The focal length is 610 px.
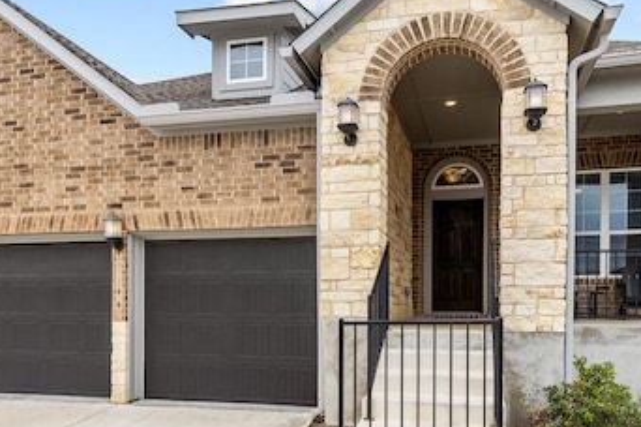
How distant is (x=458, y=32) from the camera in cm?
689

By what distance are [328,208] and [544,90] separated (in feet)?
8.35

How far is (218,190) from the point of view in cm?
807

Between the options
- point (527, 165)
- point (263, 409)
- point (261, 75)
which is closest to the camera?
point (527, 165)

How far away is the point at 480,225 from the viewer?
10.4 metres

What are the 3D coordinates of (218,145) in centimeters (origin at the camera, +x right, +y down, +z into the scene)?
(-136, -89, 811)

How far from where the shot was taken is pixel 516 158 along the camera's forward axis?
666 centimetres

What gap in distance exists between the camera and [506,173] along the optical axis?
22.0ft

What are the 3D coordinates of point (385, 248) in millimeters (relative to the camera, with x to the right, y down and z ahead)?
(728, 406, 7034)

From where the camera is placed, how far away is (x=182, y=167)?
8181 millimetres

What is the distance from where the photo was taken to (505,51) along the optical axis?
22.2ft

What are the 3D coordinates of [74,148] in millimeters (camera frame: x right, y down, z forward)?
(-3442, -894, 8427)

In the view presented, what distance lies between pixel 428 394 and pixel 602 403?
5.06 feet

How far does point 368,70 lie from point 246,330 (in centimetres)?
370

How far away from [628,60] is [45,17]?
26.3 feet

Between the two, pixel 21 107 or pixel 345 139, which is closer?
pixel 345 139

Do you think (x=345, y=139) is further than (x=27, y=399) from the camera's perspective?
No

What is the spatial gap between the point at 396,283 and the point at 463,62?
298 cm

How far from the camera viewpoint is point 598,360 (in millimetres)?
6928

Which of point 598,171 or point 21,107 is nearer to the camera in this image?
point 21,107

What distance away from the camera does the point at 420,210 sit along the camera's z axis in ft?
34.4

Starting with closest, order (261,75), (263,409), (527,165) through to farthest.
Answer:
(527,165), (263,409), (261,75)

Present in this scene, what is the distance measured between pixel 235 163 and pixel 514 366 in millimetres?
4207
